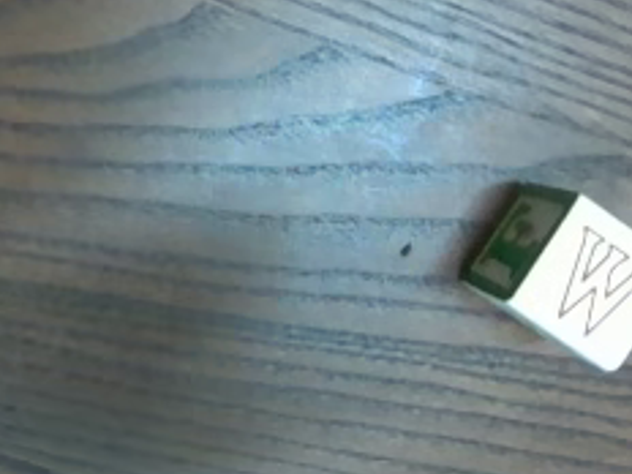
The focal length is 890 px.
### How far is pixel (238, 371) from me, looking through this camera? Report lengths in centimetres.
22.3

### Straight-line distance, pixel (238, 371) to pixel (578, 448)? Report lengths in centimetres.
9.3

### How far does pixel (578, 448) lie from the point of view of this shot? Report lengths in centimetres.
24.6

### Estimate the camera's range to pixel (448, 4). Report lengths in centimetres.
22.3

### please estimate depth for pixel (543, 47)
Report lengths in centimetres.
23.0

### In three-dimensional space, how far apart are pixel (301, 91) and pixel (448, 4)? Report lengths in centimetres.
4.3

